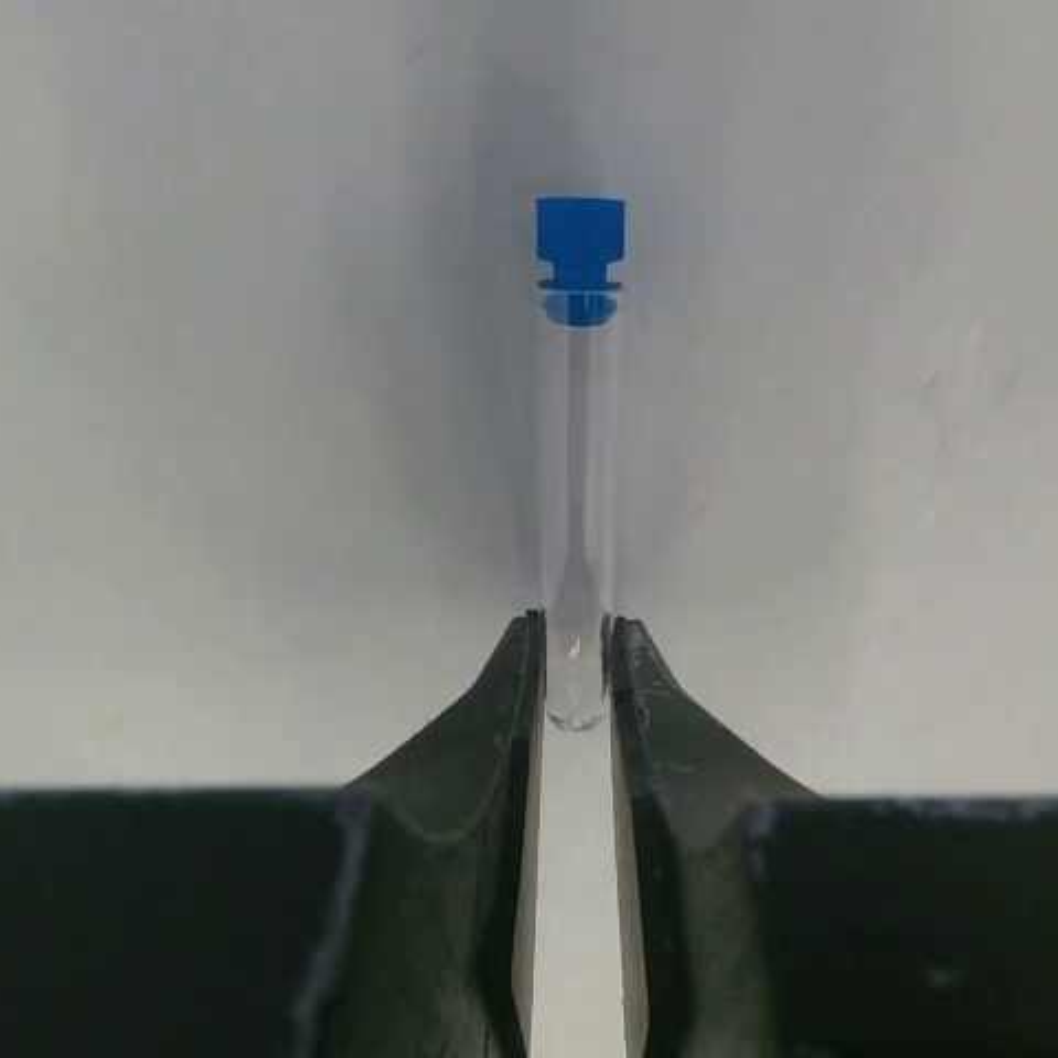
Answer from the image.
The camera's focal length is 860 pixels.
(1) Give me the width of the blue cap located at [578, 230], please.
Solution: 1.2cm.
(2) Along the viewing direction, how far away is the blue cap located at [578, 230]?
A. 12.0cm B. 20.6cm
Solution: A
